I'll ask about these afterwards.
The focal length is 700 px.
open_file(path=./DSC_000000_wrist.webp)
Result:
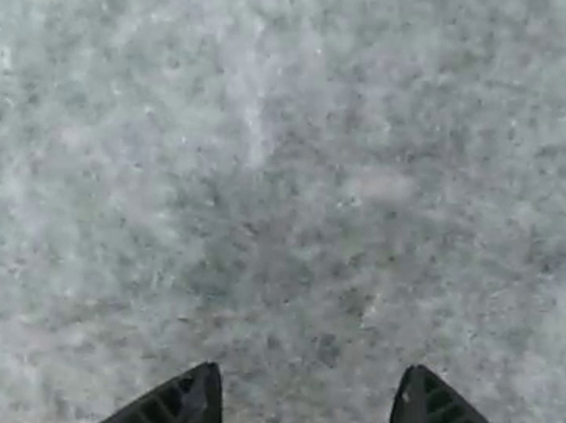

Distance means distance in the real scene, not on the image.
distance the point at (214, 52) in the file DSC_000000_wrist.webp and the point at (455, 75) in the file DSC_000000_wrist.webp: ~4.5 cm
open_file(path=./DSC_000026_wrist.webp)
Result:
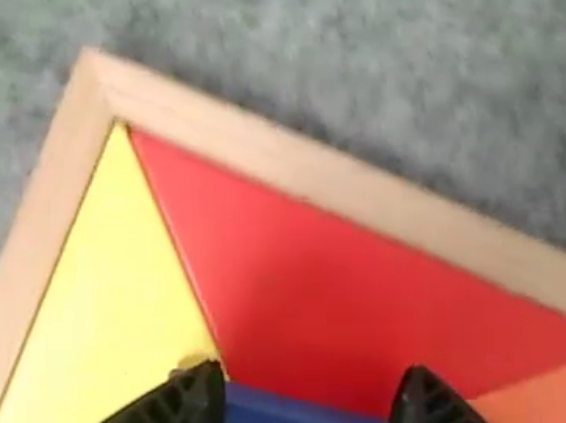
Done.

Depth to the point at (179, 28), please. ~13.4 cm
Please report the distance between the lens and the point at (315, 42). ~13.5 cm
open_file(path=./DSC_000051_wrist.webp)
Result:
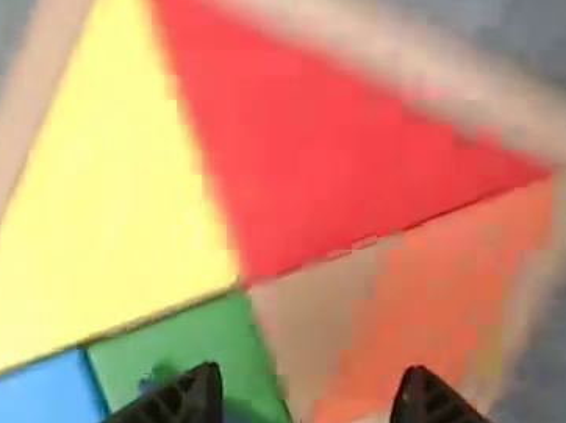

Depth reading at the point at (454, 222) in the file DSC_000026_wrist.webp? ~12.8 cm
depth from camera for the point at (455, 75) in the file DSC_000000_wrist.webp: ~13.5 cm
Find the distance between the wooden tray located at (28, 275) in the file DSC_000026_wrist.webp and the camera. ~12.8 cm
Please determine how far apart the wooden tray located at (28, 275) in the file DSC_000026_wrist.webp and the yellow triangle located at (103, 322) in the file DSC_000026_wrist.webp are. ~1.6 cm
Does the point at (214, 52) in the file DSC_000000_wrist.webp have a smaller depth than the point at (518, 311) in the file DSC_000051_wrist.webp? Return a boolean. true
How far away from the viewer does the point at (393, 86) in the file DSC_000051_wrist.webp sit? ~15.0 cm
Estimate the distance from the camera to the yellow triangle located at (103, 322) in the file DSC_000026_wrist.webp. ~12.9 cm
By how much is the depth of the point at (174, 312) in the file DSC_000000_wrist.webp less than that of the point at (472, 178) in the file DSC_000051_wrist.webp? 2.1 cm
